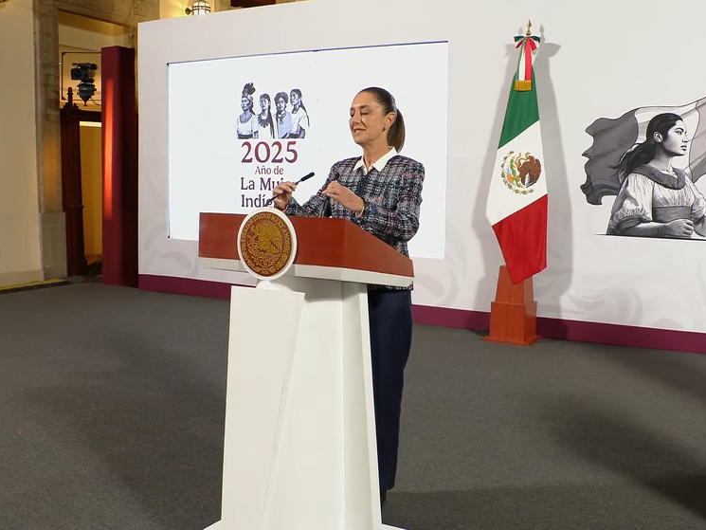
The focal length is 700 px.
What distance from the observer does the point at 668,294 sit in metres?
5.14

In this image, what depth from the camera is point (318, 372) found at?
1679mm

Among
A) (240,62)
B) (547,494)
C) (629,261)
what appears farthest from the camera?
(240,62)

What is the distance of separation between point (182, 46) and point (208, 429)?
499cm

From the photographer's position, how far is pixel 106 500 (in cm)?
256

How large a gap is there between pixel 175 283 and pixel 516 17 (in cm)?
430

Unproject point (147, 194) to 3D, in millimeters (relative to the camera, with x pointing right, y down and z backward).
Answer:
(-2195, -749, -7544)

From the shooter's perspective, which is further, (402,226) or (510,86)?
(510,86)

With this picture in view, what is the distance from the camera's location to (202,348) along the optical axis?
5.01 meters

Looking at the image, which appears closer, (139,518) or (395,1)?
(139,518)

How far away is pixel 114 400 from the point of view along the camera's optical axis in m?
3.79

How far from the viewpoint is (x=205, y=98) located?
278 inches

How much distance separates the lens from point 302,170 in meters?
6.49

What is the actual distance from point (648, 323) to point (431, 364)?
1840mm

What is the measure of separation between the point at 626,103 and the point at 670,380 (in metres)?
2.11

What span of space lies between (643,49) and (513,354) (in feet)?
8.01

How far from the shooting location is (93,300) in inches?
277

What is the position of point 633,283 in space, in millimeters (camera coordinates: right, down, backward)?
(2133, 144, -5236)

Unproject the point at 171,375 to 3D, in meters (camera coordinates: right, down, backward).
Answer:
(-1.10, 0.67, -4.27)

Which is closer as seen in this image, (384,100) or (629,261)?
(384,100)

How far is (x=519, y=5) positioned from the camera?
17.9 ft

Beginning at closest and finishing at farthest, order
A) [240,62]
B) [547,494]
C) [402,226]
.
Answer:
[402,226]
[547,494]
[240,62]

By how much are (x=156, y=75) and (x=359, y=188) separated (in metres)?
5.87
